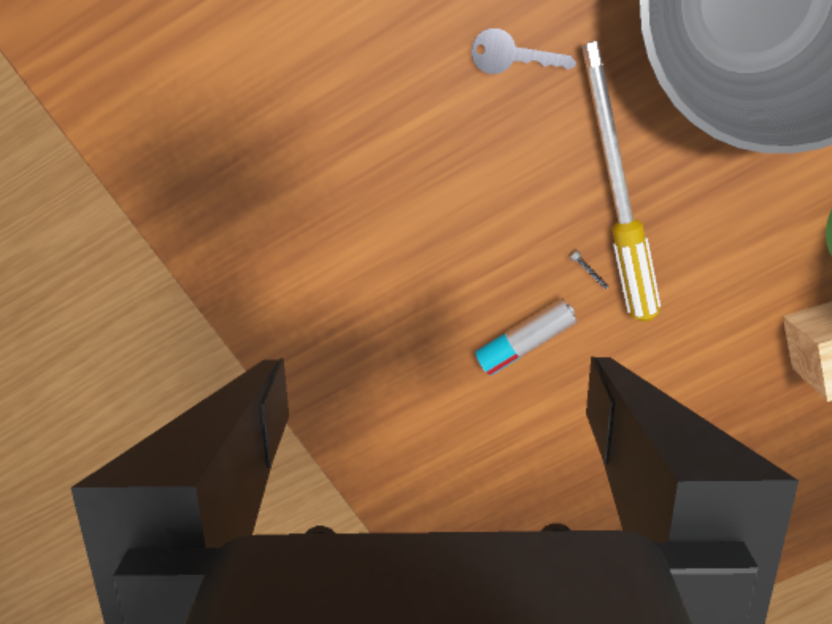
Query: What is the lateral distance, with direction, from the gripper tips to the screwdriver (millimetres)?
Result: right: 85 millimetres
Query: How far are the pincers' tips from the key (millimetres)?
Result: 171 millimetres
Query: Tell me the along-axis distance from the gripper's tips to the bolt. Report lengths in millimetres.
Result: 151 millimetres
